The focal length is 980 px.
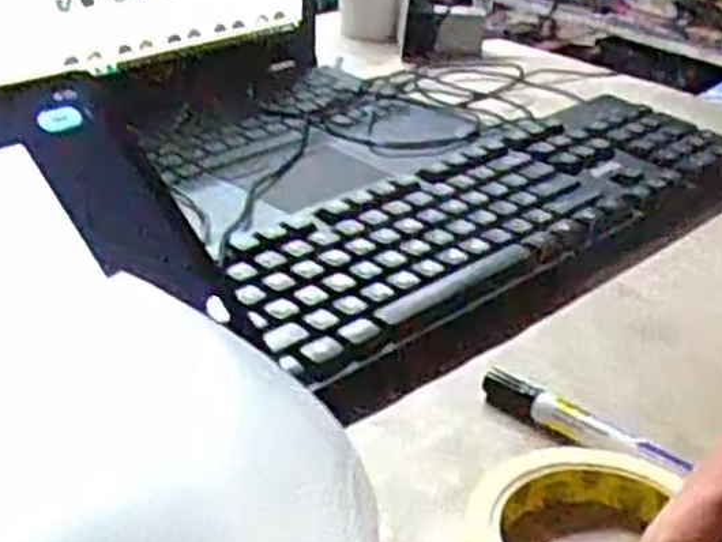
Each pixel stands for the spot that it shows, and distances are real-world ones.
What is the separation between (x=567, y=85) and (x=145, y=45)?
1.186ft

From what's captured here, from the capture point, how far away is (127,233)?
1.295 feet

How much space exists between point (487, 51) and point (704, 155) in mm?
323

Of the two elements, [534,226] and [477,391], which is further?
[534,226]

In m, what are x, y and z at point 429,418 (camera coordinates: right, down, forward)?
(0.032, 0.068, 0.453)

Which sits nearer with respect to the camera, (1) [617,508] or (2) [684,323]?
(1) [617,508]

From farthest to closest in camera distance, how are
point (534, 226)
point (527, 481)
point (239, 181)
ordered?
point (239, 181)
point (534, 226)
point (527, 481)

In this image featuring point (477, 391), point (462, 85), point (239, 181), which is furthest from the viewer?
point (462, 85)

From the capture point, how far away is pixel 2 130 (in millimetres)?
381

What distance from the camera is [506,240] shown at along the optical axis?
0.56 metres

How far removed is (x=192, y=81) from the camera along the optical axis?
730 millimetres

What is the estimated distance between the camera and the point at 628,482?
39.0 centimetres

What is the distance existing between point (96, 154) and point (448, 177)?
10.66 inches

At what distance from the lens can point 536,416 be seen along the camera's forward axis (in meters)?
0.45

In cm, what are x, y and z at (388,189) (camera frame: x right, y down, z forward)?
(1.7, -5.0, 60.1)

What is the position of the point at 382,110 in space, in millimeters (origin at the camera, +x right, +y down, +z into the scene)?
(17, -125, 762)

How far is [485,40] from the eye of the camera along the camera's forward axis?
3.074 feet

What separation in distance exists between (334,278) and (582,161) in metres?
0.23

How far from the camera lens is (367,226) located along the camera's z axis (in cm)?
55.7

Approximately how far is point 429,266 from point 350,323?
0.07 meters

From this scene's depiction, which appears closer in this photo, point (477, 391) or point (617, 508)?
point (617, 508)

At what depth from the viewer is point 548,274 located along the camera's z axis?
54.4 cm

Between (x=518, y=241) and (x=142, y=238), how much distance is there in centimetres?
23.5
